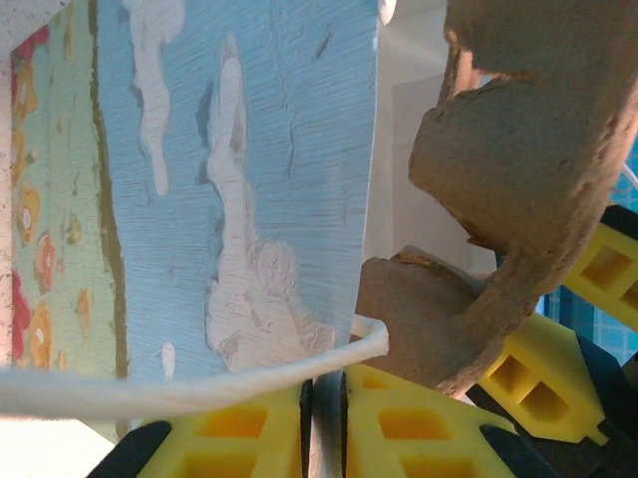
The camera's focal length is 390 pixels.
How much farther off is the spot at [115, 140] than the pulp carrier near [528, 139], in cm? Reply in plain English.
It's 5.6 cm farther away.
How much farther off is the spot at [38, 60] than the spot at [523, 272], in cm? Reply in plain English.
It's 9.9 cm farther away.
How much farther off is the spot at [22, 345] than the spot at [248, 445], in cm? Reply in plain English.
It's 17.6 cm farther away.
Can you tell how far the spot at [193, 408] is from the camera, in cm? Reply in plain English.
It's about 6.5 cm away.
